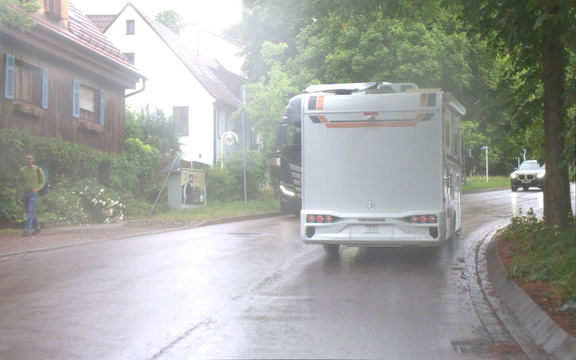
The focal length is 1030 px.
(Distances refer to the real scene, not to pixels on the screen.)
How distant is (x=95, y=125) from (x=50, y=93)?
3032mm

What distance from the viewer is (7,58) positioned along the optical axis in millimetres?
26295

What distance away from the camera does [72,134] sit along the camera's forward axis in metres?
30.4

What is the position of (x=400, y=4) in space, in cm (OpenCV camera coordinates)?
(196, -293, 1764)

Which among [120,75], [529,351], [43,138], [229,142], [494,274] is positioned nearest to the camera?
[529,351]

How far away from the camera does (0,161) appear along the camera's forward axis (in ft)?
82.3

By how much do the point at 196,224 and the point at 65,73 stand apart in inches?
302

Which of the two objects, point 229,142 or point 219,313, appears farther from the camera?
point 229,142

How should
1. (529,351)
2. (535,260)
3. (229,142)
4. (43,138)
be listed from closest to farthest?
(529,351), (535,260), (43,138), (229,142)

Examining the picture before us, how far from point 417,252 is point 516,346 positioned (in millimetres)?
6439

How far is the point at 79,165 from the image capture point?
30.2 m

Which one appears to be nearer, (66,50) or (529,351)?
(529,351)

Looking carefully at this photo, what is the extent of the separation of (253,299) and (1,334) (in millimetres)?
3659

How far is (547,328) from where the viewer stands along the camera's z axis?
908 centimetres

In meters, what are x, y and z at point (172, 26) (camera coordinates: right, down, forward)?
(-5.86, -7.70, 53.22)

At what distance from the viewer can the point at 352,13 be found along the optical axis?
742 inches

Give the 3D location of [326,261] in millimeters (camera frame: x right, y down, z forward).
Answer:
(606, 1274, 15493)

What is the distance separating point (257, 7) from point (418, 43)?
1223 cm

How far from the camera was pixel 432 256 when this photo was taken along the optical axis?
1704 centimetres

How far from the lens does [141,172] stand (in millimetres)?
34575

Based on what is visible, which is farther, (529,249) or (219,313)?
(529,249)

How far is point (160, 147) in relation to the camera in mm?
38391

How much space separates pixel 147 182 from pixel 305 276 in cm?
2304
